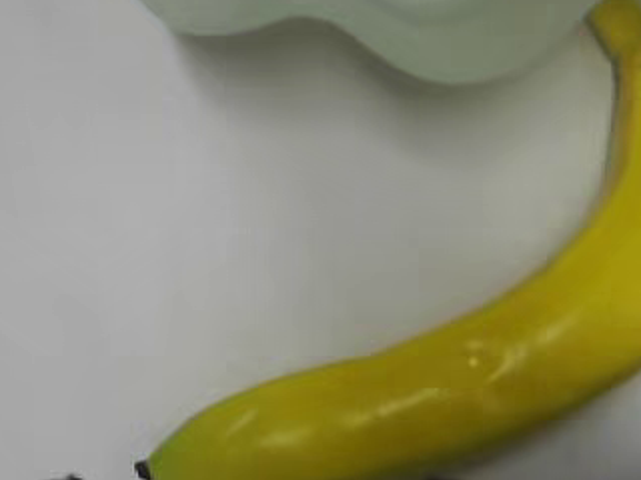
What is the true 3D distance from the spot at (561, 271) to the spot at (133, 237)?
Answer: 4.5 inches.
What distance is the spot at (225, 65) from the camera at?
Answer: 10.9 inches.
How much distance lies between the spot at (281, 437) and the spot at (209, 295), point to point?
Answer: 2.1 inches.
How far away does the spot at (249, 103) sit from the point where this was shot?
Answer: 10.9 inches.
How far do you reckon the spot at (249, 103) is from the spot at (225, 65)?
Answer: 0.5 inches.
distance camera the spot at (209, 295)
Answer: 10.5 inches.
Give the depth of the spot at (465, 65) relative to the camera.
Answer: 9.9 inches.
Is the spot at (281, 437) in front of the spot at (133, 237), as seen from the camera? Yes or no?
Answer: Yes.
